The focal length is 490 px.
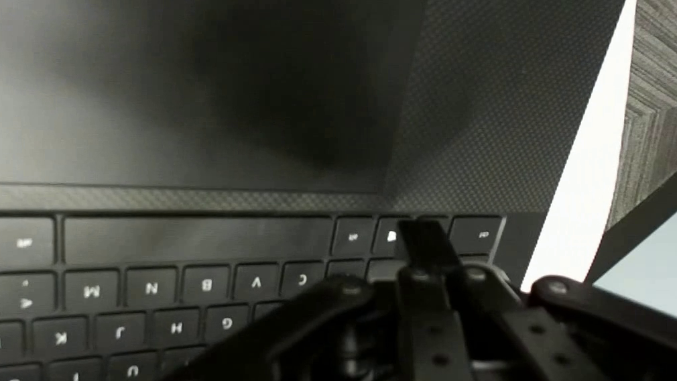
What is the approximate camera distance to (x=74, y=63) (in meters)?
0.137

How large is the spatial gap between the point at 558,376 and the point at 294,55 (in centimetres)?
12.1

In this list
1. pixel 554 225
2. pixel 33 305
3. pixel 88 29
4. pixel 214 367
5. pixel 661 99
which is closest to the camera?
pixel 214 367

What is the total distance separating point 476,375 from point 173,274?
0.384 feet

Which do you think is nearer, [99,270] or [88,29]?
[88,29]

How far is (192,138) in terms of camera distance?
0.521 ft

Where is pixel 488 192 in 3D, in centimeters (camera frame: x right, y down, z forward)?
(6.8, 0.1, 22.4)

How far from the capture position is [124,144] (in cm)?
15.1

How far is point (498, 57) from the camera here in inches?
7.78

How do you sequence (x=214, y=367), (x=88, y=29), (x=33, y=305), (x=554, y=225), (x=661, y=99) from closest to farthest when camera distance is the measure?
1. (x=214, y=367)
2. (x=88, y=29)
3. (x=33, y=305)
4. (x=554, y=225)
5. (x=661, y=99)

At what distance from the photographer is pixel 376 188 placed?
0.197 metres

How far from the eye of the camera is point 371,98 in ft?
0.594

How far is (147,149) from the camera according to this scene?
154 mm

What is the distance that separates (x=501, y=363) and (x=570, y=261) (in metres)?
0.213

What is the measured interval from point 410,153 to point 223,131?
0.076m

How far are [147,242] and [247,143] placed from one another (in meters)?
0.048

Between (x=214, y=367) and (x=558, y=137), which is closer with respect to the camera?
(x=214, y=367)

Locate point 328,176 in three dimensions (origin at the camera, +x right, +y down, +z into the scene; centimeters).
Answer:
(-0.4, -0.5, 18.5)

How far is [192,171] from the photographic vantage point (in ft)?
0.534

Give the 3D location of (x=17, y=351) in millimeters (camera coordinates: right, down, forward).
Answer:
(-107, 53, 160)

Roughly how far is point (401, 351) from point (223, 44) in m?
0.108

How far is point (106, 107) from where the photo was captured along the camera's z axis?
0.475ft

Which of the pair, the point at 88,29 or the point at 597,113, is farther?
the point at 597,113
